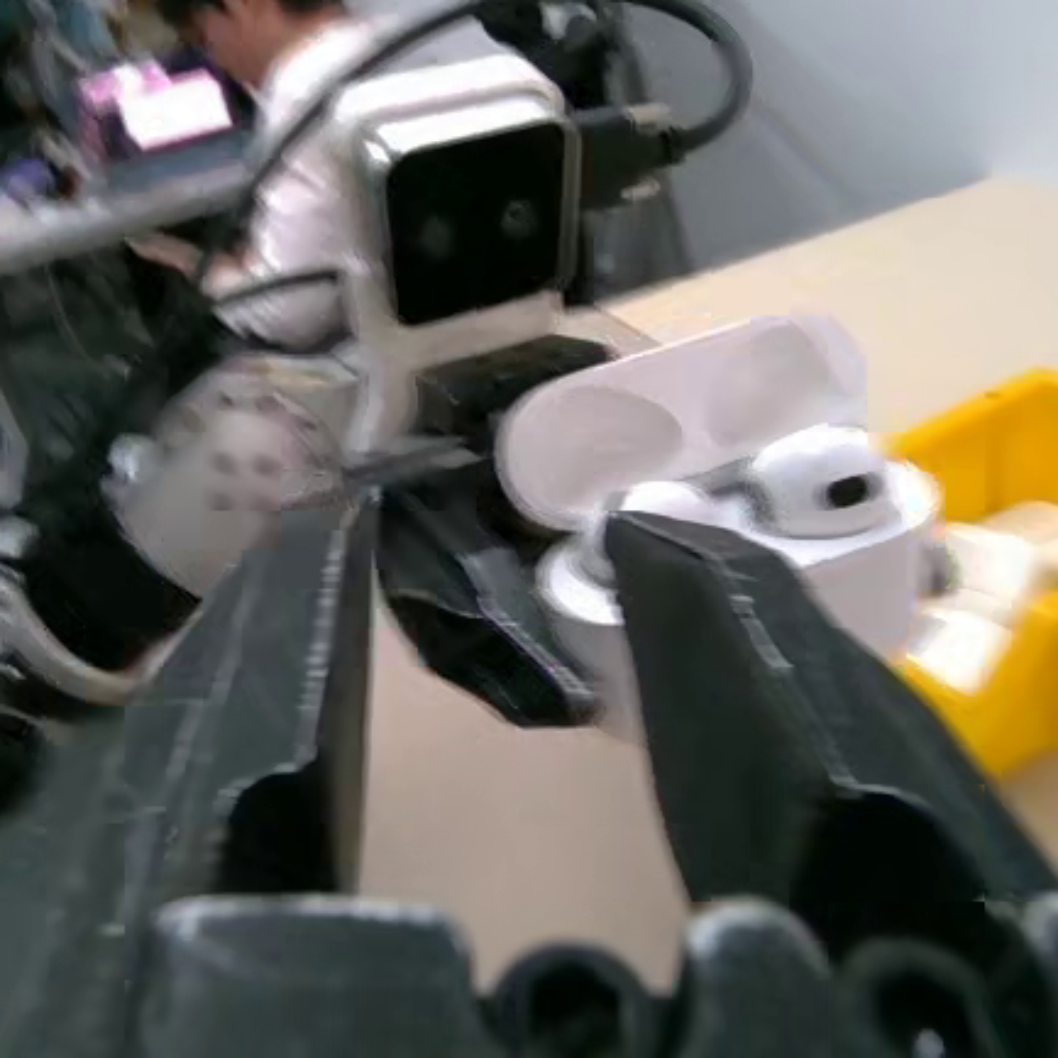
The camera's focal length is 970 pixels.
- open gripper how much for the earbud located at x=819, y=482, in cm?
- 1.9 cm
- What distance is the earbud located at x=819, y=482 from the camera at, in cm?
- 13.1 cm
